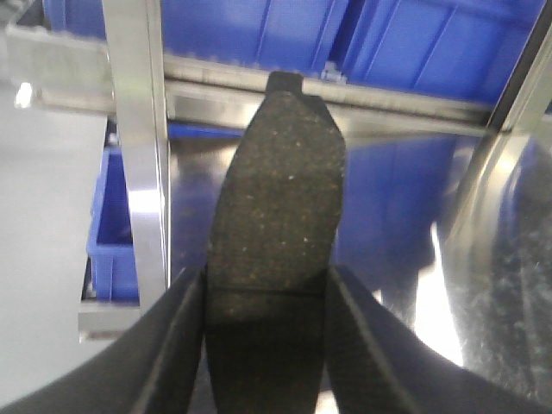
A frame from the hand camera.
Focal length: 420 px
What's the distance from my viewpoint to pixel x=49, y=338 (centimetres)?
Roughly 122.0 cm.
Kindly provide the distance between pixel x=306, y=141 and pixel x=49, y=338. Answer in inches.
Roughly 53.1 in.
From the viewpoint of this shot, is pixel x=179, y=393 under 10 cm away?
Yes.
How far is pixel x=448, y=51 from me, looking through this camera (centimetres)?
Roughly 72.9 cm.
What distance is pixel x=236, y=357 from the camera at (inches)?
Roughly 4.6 in.
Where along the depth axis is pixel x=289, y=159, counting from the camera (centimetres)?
Roughly 11.3 cm.
